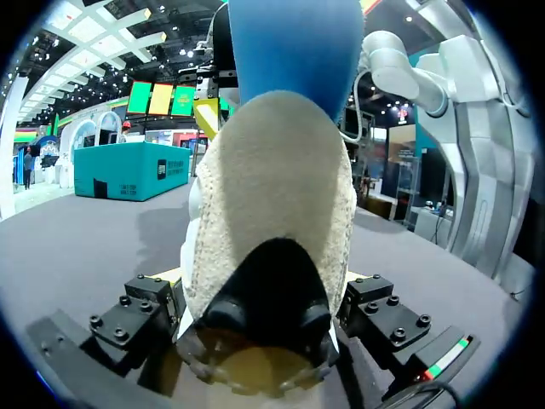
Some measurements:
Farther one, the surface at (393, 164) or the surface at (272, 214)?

The surface at (393, 164).

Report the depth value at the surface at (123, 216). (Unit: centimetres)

Roughly 24.7 cm.

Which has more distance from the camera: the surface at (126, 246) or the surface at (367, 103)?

The surface at (367, 103).

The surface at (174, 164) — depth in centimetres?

Roughly 52.3 cm.

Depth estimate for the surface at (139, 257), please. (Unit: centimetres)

Roughly 14.7 cm.

